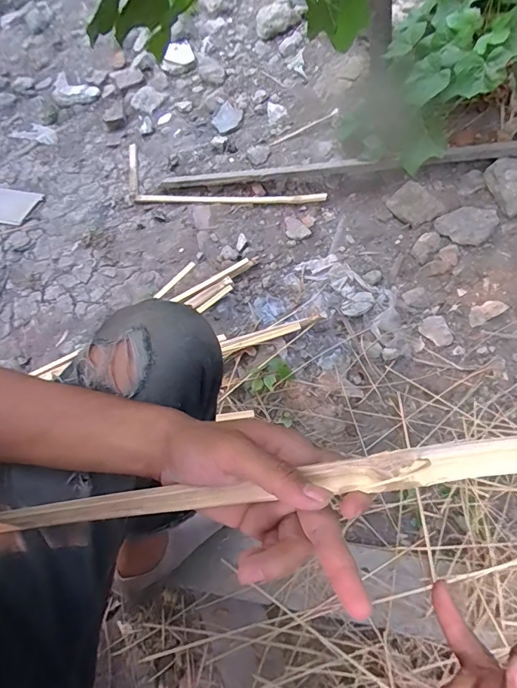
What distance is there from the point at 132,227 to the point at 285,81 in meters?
0.635

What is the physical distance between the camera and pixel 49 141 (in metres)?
1.234

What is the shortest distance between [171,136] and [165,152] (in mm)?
64

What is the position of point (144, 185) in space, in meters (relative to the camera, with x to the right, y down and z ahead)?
(-0.306, -0.425, 1.134)

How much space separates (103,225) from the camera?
1092 mm

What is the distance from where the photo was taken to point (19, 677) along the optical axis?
1.248 feet

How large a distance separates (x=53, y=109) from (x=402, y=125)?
3.334ft

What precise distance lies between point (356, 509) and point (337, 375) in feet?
1.986

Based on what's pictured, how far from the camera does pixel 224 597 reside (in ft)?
2.238

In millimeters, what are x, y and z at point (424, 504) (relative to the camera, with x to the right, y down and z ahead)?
(287, 277, 730)

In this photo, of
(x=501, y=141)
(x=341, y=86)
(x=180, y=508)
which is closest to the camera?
(x=180, y=508)

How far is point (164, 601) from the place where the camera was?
69.4 cm

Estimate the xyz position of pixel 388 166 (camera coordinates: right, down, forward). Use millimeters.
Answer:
(313, -427, 1020)

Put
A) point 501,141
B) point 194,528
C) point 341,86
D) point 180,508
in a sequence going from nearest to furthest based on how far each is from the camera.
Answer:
point 180,508
point 194,528
point 501,141
point 341,86

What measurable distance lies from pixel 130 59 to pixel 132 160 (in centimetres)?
41.1

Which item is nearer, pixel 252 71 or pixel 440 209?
pixel 440 209

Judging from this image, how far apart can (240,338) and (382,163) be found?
0.557 metres

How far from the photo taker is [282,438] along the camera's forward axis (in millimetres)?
277

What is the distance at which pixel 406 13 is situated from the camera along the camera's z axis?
1.114m

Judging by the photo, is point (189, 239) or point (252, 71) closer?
point (189, 239)

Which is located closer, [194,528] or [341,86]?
[194,528]

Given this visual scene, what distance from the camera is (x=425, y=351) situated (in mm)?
852

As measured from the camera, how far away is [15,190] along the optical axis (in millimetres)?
1155
